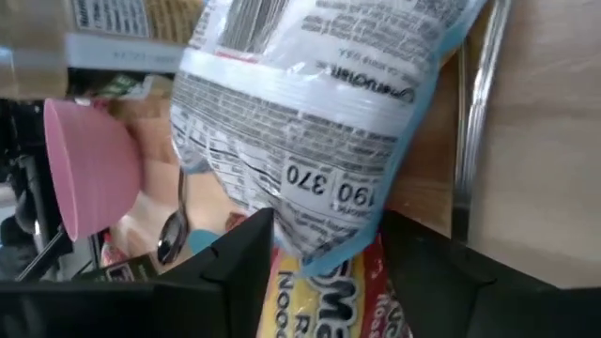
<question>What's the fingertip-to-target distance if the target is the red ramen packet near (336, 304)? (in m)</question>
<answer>approx. 0.029 meters</answer>
